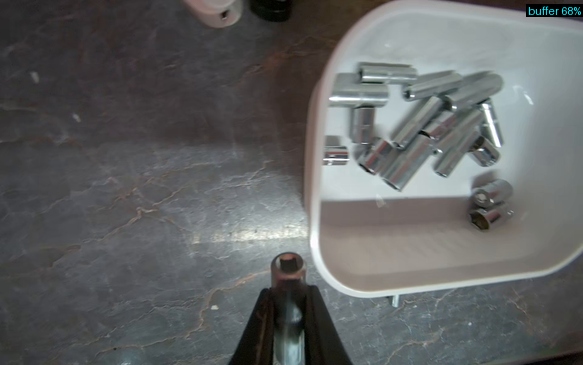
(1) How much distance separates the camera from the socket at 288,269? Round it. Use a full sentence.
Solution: The socket at 288,269 is at a depth of 7 cm.
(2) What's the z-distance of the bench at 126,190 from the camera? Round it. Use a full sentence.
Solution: Looking through the camera, the bench at 126,190 is about 16 cm away.
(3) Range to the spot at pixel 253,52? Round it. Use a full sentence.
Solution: The distance from the camera to the spot at pixel 253,52 is 15 cm.
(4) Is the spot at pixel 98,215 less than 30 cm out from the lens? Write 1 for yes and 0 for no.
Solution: 1
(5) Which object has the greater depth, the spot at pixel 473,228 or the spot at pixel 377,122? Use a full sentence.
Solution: Between the spot at pixel 473,228 and the spot at pixel 377,122, the more distant from the lens is the spot at pixel 473,228.
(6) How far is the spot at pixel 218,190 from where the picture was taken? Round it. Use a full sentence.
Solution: The range from the camera to the spot at pixel 218,190 is 17 cm.
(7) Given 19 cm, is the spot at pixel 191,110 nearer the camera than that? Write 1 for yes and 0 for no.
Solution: 1
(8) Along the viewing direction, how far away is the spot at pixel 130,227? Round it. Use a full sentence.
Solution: As far as I can tell, the spot at pixel 130,227 is 17 cm from the camera.
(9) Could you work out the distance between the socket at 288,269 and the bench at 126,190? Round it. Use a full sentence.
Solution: Taking depth into account, the socket at 288,269 and the bench at 126,190 are 16 cm apart.
